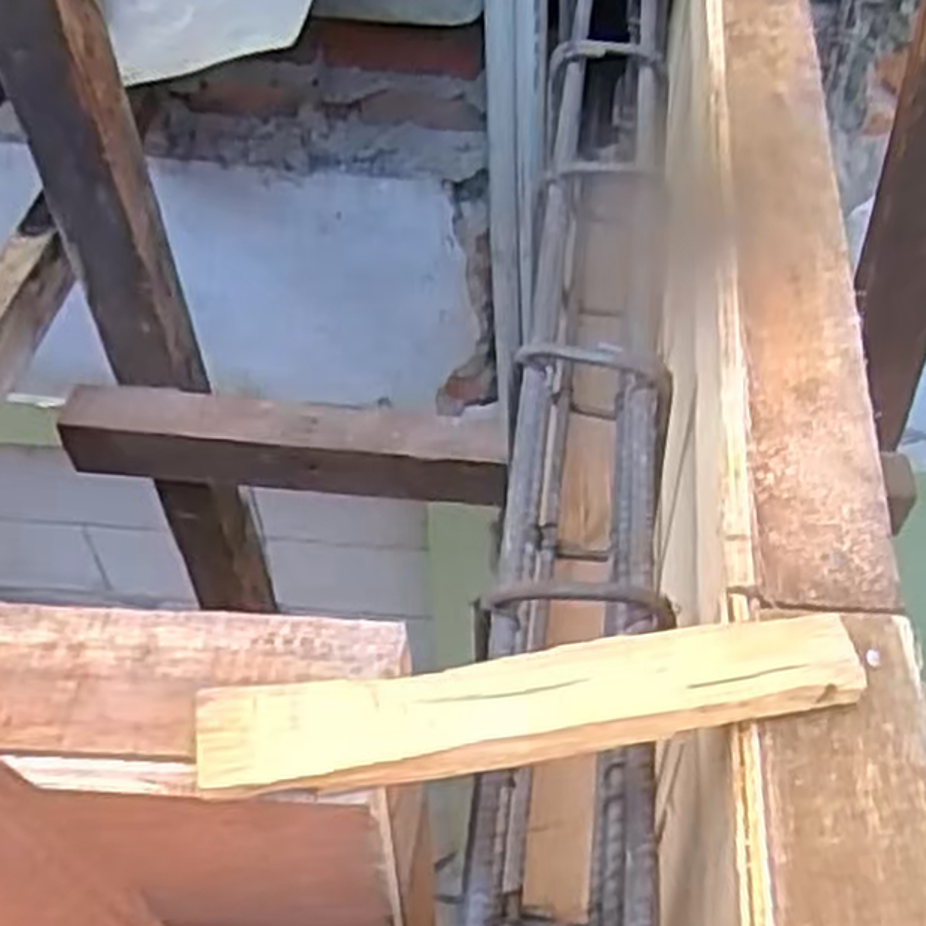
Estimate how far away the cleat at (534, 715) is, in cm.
35.3
